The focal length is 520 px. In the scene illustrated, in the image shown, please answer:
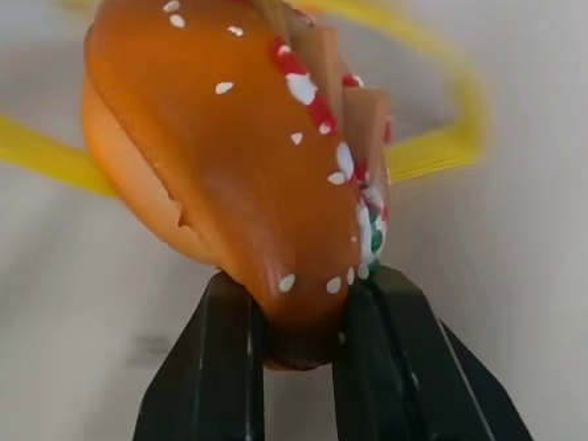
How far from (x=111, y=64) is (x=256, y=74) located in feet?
0.070

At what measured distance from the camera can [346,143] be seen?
7.7cm

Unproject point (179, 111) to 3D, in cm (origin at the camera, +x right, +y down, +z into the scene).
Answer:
(-1.6, -1.5, 7.2)

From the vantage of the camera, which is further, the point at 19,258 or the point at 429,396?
the point at 19,258

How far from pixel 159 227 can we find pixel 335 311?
0.102ft

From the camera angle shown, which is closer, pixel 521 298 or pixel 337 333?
pixel 337 333

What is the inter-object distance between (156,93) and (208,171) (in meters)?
0.014

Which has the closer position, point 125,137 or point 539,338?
point 125,137

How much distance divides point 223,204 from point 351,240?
0.019 meters

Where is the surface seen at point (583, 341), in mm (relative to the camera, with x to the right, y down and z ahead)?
(57, 24, 108)

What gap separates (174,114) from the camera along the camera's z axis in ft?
0.236

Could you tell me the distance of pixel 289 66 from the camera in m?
0.076

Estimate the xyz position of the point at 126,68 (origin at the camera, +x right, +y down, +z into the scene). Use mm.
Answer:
(-24, -22, 74)

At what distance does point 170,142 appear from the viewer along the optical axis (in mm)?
71

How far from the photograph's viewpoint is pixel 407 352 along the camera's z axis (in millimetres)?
66

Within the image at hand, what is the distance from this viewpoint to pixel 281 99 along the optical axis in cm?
7.4

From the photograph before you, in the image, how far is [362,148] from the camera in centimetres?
8.4

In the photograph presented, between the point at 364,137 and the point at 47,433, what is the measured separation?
0.285ft

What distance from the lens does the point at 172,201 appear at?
0.257ft

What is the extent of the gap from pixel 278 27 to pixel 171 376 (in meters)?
0.056

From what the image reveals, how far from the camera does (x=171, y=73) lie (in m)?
0.074
